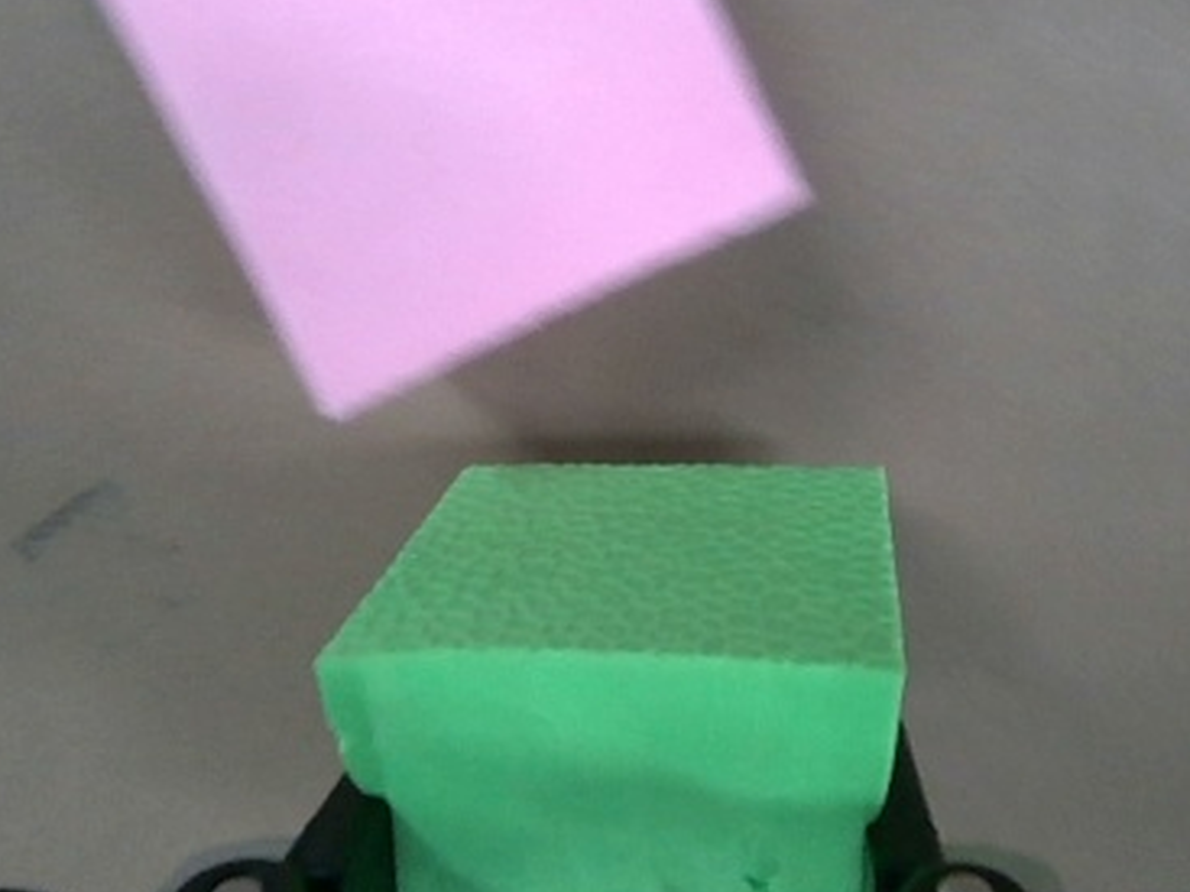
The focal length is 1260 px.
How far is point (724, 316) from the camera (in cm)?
20.1
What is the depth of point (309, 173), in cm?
13.7
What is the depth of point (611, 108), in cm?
13.8
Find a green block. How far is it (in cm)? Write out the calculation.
Position in the image: (617, 686)
Edges: (377, 791), (883, 791)
Size in the image = 883 - 377 = 506 px
Real size ≈ 5.1 cm
Distance from the camera = focal length * real size / size in the image = 1260 * 5.1 / 506 = 12.7 cm
